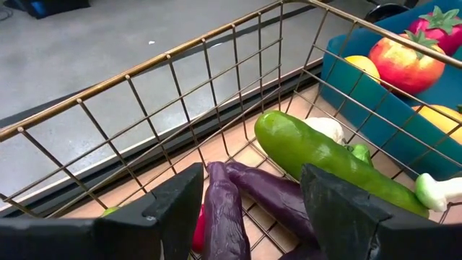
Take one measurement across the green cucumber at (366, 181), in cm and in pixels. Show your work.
Physical size ≈ 15.5 cm
Edges: (254, 128), (428, 211)
Size in pixels = √((428 − 254)² + (211 − 128)²) = 193 px
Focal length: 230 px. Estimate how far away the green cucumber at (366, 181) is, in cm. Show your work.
Depth = focal length × physical size / size in pixels = 230 × 15.5 / 193 = 18.5 cm
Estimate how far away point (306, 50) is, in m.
1.770
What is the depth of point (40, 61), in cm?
163.3
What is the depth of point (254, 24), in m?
1.985
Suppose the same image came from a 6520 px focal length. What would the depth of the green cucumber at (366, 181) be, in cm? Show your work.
Depth = focal length × physical size / size in pixels = 6520 × 15.5 / 193 = 523.6 cm
